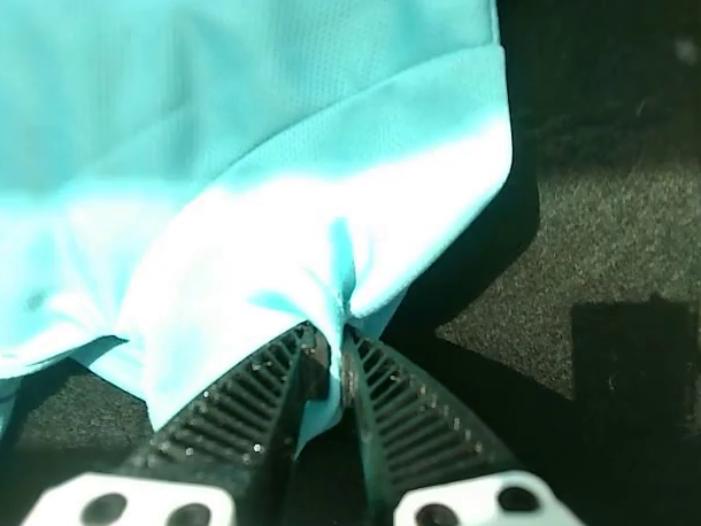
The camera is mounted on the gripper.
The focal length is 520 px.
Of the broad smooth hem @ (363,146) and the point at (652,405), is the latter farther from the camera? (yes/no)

Yes.

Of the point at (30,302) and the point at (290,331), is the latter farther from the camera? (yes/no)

No.

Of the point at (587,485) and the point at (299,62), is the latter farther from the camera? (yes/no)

No.

